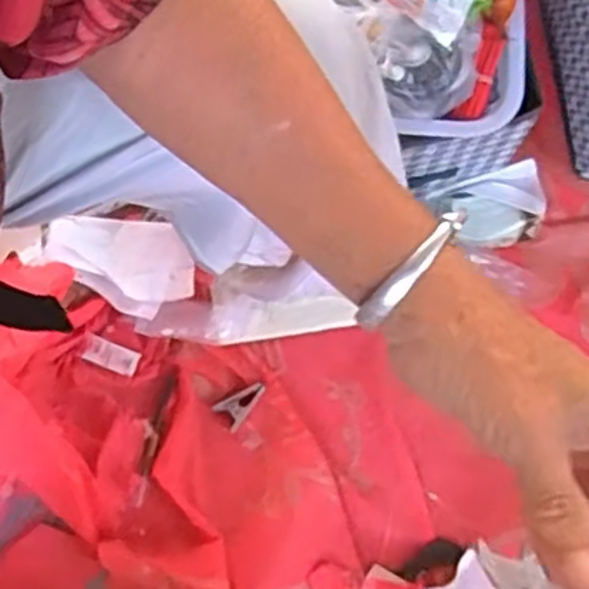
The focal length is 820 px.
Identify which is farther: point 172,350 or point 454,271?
point 172,350

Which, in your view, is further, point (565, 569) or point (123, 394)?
point (123, 394)

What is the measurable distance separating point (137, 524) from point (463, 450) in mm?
300

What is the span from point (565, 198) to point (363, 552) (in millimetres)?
395

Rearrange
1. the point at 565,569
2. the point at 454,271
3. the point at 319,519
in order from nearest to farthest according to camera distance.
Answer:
the point at 565,569
the point at 454,271
the point at 319,519

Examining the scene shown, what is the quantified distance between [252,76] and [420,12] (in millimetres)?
328

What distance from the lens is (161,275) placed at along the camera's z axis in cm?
78.0

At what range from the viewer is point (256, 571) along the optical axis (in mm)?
748

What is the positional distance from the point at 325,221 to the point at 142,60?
99 millimetres

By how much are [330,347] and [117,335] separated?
205 millimetres

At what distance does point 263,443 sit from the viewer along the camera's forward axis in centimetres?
79.0

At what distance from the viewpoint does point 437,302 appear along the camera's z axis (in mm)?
301

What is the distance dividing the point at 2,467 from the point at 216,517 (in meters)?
0.191

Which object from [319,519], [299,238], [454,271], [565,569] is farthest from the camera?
[319,519]

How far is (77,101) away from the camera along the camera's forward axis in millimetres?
379

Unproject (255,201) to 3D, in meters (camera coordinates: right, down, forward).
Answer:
(-0.017, -0.039, 0.343)

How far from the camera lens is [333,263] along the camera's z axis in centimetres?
32.7

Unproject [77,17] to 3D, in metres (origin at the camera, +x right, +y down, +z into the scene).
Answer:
(-0.081, -0.102, 0.290)

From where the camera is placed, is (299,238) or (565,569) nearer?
(565,569)

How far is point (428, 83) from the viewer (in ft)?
1.964

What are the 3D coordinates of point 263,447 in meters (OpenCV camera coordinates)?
(-0.029, 0.137, 0.786)

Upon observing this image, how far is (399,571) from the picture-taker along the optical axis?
76.3cm

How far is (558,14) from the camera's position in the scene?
0.832 m
